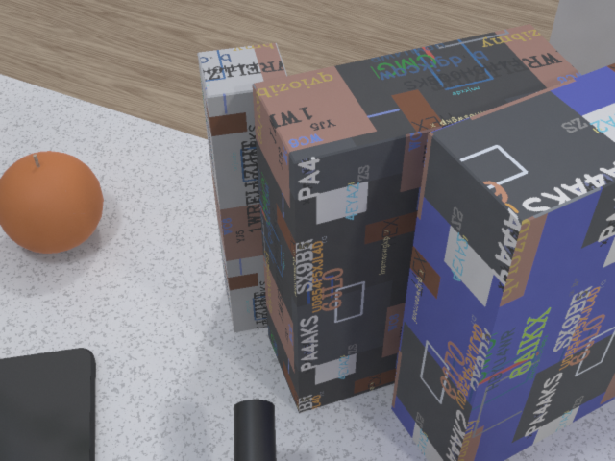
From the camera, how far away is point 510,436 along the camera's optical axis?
17.95 inches

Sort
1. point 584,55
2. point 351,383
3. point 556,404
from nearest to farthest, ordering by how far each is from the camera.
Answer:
point 556,404, point 351,383, point 584,55

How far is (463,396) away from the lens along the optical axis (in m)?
0.404

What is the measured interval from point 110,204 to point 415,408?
29.7 cm

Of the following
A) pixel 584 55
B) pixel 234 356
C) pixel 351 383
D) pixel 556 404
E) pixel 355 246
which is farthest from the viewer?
pixel 584 55

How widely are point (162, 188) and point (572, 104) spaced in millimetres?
368

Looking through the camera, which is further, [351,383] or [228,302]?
[228,302]

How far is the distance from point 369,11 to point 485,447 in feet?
5.704

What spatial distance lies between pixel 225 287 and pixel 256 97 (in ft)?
0.691

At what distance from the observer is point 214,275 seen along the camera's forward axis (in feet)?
1.900

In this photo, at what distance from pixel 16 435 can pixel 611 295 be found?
34.5cm

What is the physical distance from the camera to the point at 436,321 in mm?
401

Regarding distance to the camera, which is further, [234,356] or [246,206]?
[234,356]

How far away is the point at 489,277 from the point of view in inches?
13.40

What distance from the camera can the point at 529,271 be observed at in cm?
33.5

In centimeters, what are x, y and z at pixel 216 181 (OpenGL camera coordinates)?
(-5.0, 2.7, -44.3)

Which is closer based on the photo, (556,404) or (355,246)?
(355,246)

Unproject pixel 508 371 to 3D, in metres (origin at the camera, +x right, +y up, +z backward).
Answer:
(0.098, -0.068, -0.393)

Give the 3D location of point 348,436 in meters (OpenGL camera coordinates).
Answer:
(0.025, -0.125, -0.490)

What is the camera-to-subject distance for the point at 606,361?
0.454 meters

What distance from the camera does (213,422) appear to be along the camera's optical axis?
497 mm

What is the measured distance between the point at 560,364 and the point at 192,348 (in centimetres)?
23.7

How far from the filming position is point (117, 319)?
552 mm
